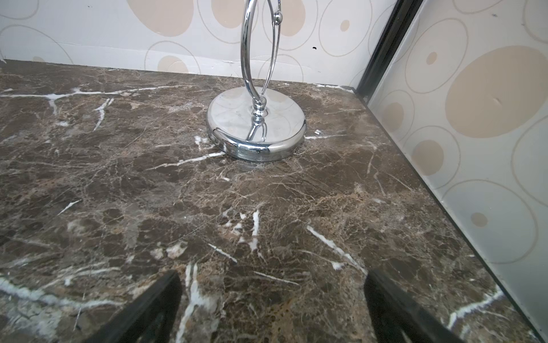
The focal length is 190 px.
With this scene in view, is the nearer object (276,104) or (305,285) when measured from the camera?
(305,285)

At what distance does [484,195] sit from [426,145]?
10.6 cm

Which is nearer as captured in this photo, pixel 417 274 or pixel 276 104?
pixel 417 274

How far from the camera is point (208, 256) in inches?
6.60

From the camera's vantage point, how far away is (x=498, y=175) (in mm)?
244

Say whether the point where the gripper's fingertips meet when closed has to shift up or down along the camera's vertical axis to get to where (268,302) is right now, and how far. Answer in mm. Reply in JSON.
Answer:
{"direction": "down", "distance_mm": 47}

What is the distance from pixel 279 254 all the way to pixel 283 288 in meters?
0.03

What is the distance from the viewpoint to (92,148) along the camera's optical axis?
222 millimetres

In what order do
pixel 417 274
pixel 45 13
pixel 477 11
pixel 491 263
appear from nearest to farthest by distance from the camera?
pixel 417 274, pixel 491 263, pixel 477 11, pixel 45 13

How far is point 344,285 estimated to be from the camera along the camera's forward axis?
16.8 centimetres

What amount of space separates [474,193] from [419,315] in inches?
12.13

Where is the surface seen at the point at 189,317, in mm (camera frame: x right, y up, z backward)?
(-61, -100, -140)

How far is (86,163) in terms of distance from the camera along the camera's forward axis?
208mm

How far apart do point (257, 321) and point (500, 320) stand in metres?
0.21

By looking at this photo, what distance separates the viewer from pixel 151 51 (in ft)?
1.20

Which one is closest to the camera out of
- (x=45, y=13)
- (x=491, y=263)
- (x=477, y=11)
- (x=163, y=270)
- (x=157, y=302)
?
(x=157, y=302)

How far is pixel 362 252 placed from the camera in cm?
18.9

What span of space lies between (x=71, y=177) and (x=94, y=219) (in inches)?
2.35

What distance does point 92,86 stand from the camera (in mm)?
294

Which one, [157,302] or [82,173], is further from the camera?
[82,173]

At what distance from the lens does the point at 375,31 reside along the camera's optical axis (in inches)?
15.41

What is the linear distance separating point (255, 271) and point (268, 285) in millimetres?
15

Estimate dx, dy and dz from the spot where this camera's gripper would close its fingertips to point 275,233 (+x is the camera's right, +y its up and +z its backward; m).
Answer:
(0.001, -0.007, -0.094)

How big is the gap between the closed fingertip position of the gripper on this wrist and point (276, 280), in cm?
7.7

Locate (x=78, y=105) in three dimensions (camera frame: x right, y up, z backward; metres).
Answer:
(-0.268, 0.083, -0.263)

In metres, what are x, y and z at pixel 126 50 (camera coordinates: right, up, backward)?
(-0.275, 0.209, -0.357)

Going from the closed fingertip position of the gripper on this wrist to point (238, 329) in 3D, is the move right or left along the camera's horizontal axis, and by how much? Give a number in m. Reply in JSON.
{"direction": "left", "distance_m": 0.026}
